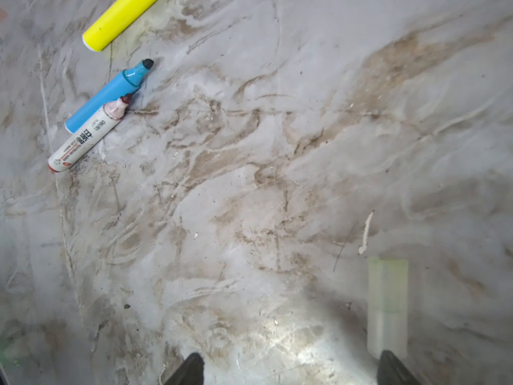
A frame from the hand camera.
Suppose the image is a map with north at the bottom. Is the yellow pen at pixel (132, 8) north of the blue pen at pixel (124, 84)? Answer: no
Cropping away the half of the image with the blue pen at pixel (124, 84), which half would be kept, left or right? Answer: right
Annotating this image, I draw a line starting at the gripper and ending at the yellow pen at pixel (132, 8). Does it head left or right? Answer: left
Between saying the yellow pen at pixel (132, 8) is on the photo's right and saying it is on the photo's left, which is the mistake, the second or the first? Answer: the first
